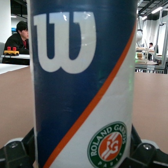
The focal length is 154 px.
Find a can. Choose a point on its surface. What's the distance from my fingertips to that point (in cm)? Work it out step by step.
Where the fingertips would meet: pixel (84, 132), depth ≈ 16.4 cm
Can: pixel (85, 76), depth ≈ 8.2 cm
Ahead = object depth - fingertip depth = 8.2 - 16.4 = -8.2 cm
Right of the fingertips ≈ 0.5 cm
Down from the fingertips ≈ -6.1 cm
Total distance = √(ahead² + right² + down²) = √((-8.2)² + 0.5² + (-6.1)²) = 10.2 cm
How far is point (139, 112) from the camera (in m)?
0.432
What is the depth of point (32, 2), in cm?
8.5
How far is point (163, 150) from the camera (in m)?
0.275
